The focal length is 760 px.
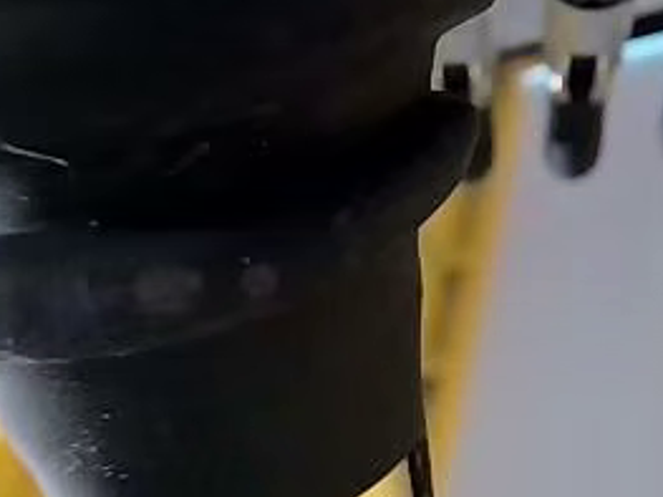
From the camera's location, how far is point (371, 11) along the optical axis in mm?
62

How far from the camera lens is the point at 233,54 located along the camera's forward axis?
0.058 meters

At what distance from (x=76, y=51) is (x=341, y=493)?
5.1 centimetres

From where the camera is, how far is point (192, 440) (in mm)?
77

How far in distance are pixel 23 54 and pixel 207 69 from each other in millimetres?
12

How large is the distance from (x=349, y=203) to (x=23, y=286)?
0.025 m

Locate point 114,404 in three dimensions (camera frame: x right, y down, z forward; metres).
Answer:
(-0.020, 0.015, 0.076)

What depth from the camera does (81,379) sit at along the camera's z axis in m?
0.074

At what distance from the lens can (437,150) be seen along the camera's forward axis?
0.231ft

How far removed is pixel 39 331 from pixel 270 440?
0.024m

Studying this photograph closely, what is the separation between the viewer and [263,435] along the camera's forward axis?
7.6 cm

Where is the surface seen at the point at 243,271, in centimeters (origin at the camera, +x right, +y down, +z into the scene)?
(-0.7, 0.2, 6.3)

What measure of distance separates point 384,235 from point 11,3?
32 millimetres

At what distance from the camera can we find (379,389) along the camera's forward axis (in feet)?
0.256

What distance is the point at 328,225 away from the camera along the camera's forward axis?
64mm

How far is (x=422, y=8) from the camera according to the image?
0.066m

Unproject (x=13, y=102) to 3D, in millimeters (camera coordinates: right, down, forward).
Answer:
(-22, -10, 57)
